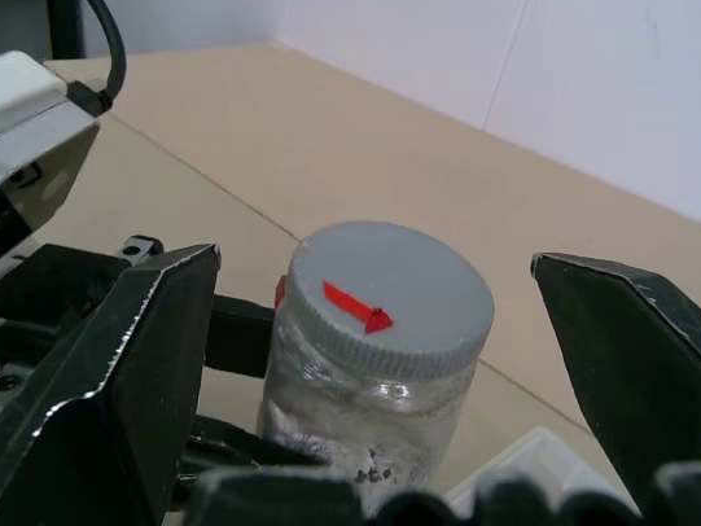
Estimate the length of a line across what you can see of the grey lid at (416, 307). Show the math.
True size ≈ 5.0 cm
Edges: (288, 276), (489, 326)
Apparent size = sqrt((489 - 288)^2 + (326 - 276)^2) = 207 px
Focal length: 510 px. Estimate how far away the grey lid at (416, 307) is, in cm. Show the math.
Depth = focal length * true size / apparent size = 510 * 5.0 / 207 = 12.3 cm
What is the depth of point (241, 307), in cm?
16.4
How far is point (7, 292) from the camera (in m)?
0.142
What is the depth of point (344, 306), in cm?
11.8
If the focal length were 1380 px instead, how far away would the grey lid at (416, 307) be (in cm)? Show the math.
Depth = focal length * true size / apparent size = 1380 * 5.0 / 207 = 33.3 cm
